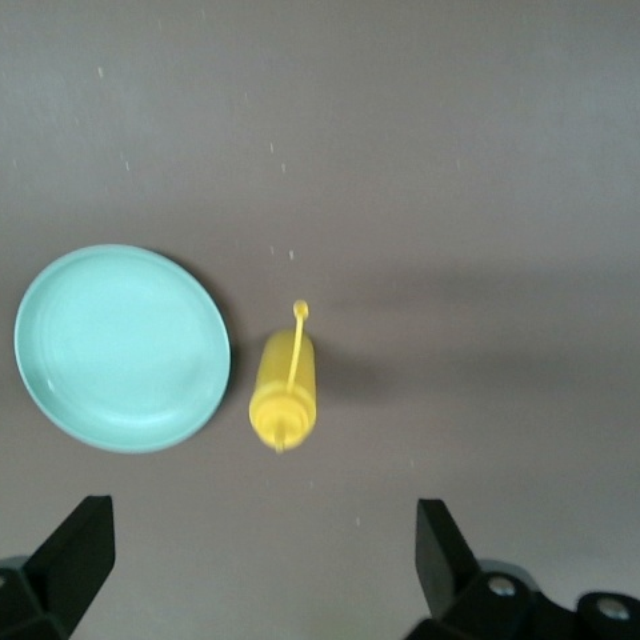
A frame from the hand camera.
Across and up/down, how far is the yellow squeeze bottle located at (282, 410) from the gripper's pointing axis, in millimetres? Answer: Shift 3 mm to the left and 22 mm down.
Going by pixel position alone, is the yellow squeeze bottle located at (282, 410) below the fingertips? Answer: No.
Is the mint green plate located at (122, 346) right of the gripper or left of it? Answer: Left for the mint green plate located at (122, 346).
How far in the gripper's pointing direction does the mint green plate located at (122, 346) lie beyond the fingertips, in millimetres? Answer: About 334 mm.
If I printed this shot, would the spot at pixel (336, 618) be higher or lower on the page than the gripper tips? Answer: In the shot, the spot at pixel (336, 618) appears lower than the gripper tips.
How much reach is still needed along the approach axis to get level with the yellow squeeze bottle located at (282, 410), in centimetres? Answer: 18.9 cm ahead.
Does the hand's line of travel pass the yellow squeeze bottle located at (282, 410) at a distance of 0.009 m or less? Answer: No.
